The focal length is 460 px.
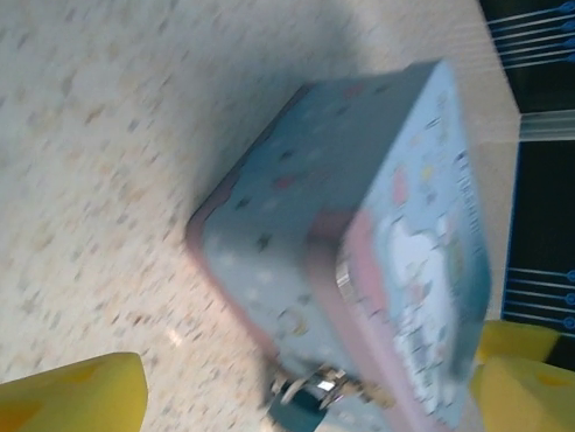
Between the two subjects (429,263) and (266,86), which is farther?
(266,86)

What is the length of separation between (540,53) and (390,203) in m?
0.590

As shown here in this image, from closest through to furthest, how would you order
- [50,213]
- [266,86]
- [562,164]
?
[50,213] < [266,86] < [562,164]

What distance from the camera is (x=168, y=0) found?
0.566 ft

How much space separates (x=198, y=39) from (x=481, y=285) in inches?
8.18

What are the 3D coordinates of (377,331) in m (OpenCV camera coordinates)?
(0.032, 0.041, 0.161)

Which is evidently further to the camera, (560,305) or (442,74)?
(560,305)

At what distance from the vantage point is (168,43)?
17.4 centimetres

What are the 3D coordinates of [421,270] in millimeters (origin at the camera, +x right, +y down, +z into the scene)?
(57, 23, 192)

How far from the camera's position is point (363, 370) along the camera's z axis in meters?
0.180

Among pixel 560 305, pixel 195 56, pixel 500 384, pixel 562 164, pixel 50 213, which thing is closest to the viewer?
pixel 500 384

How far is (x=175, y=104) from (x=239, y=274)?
0.071 metres

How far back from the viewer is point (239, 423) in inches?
8.55

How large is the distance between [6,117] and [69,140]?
0.74 inches

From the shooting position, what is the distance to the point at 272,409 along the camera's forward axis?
0.219 m

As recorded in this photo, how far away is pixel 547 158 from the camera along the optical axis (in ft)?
2.513

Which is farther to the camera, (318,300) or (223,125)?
(223,125)

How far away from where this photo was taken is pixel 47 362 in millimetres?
144

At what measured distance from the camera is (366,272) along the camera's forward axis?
0.499 ft

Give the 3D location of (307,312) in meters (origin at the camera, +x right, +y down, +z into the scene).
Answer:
(0.007, 0.035, 0.166)

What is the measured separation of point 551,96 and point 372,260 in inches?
27.87

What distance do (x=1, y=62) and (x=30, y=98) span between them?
1.2cm

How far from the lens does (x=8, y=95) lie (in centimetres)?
13.1
